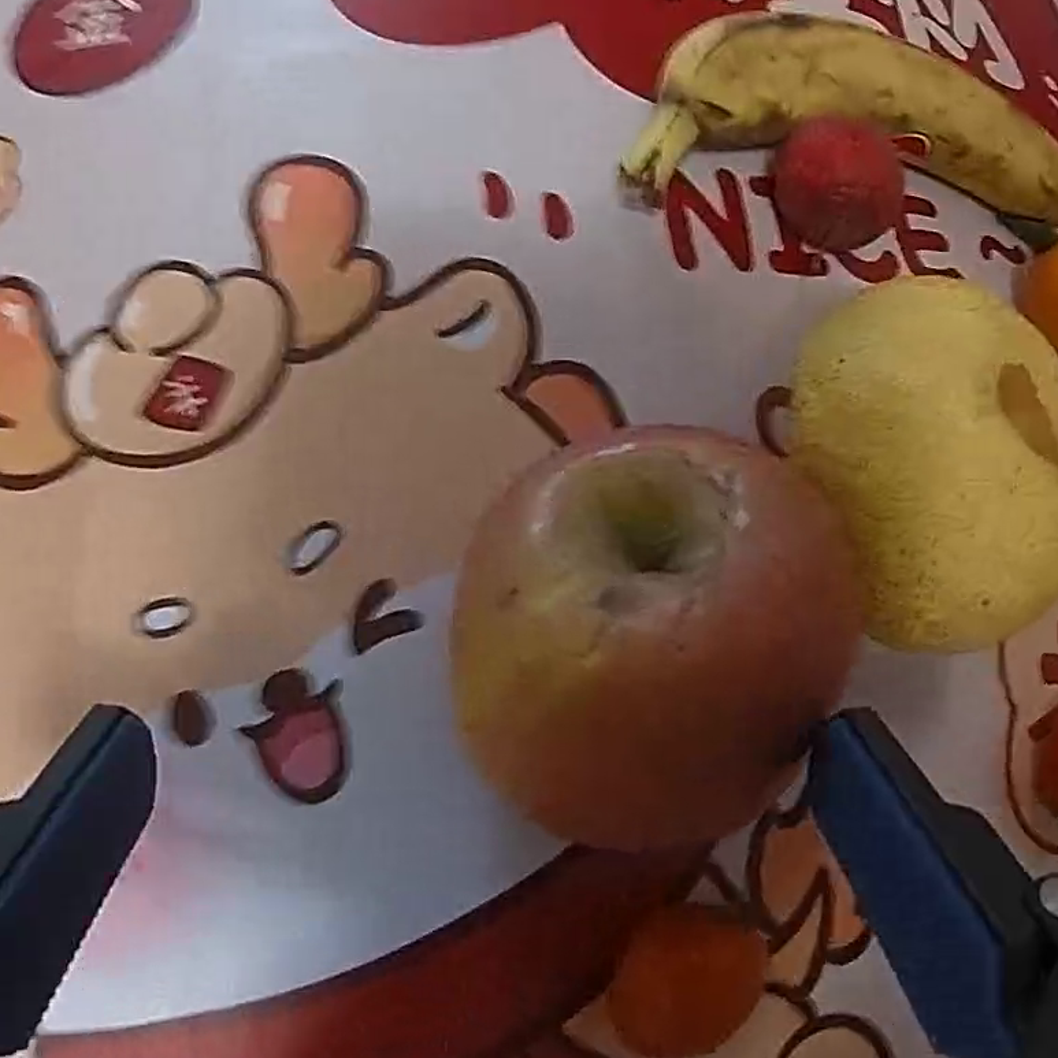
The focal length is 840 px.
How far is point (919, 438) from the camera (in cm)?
12.1
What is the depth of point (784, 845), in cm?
15.3
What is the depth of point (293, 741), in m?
0.15
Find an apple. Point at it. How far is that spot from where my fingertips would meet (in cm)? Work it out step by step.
Where the fingertips would meet: at (469, 705), depth ≈ 13.1 cm
Apple: at (648, 639), depth ≈ 10.6 cm
Forward = object depth - fingertip depth = 10.6 - 13.1 = -2.5 cm
Right of the fingertips ≈ 2.3 cm
Down from the fingertips ≈ -1.5 cm
Distance = √(forward² + right² + down²) = √((-2.5)² + 2.3² + (-1.5)²) = 3.7 cm
